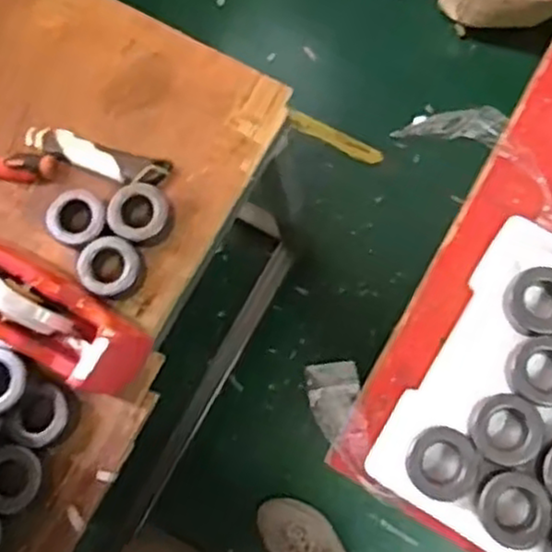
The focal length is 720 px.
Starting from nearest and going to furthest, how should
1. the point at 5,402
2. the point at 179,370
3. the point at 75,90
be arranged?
the point at 5,402, the point at 75,90, the point at 179,370

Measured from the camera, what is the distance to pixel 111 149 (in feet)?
2.579

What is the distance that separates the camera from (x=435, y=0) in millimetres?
1437

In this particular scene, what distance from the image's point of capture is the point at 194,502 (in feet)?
4.344

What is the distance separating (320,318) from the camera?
1391mm

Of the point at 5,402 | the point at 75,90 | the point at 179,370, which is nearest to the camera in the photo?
the point at 5,402

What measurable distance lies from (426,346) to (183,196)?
0.301 m

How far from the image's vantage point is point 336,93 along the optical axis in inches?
57.99

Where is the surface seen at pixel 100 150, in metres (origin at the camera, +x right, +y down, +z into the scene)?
(-0.187, -0.136, 0.777)

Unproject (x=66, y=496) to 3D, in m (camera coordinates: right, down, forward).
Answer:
(-0.203, 0.212, 0.733)

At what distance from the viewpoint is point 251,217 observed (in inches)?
52.06

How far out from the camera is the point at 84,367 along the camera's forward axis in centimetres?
65.7

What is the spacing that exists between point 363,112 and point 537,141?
78.8cm

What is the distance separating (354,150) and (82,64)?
2.431 ft

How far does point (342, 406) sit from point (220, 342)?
662mm

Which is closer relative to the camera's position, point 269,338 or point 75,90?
point 75,90

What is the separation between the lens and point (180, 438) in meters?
1.314

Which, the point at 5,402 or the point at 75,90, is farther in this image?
the point at 75,90

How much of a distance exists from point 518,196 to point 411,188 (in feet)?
2.318

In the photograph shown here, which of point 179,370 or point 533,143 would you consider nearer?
point 533,143

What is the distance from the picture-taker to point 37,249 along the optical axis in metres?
0.785

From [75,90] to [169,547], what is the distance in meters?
0.856

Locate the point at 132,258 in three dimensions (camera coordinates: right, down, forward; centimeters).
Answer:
(-14.4, -2.0, 73.9)
